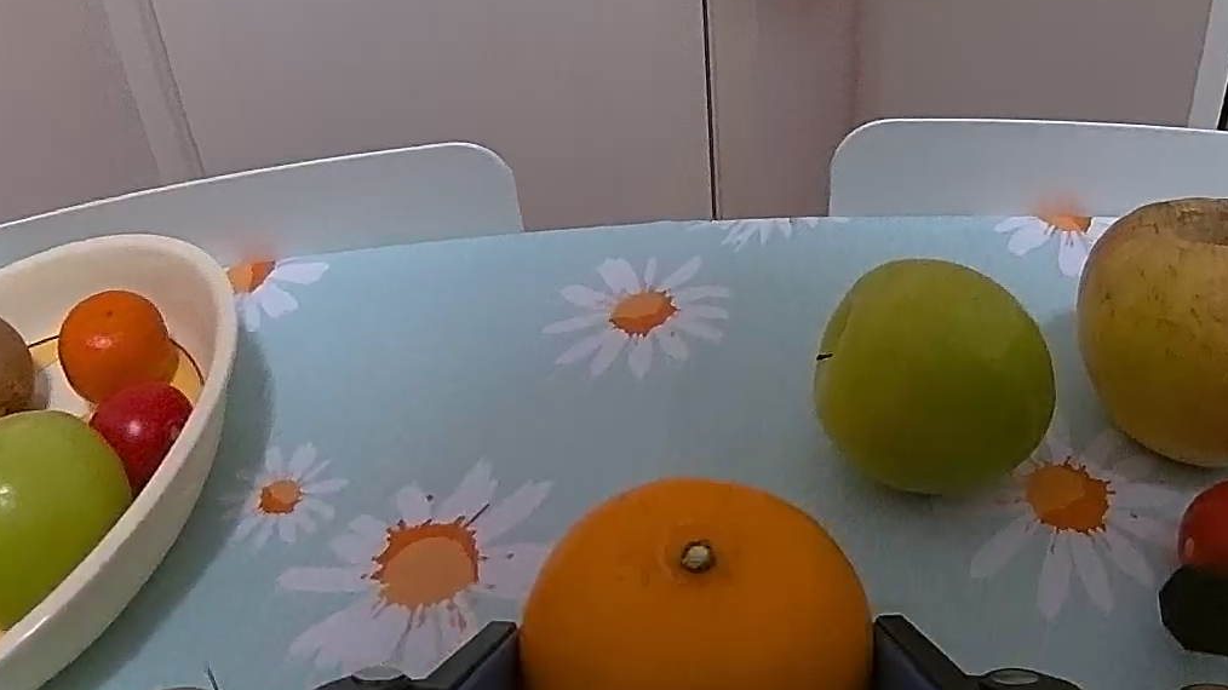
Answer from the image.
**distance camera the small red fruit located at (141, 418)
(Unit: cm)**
20.2 cm

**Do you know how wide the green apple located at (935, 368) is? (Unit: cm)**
5.4 cm

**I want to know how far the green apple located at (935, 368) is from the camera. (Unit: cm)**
18.4 cm

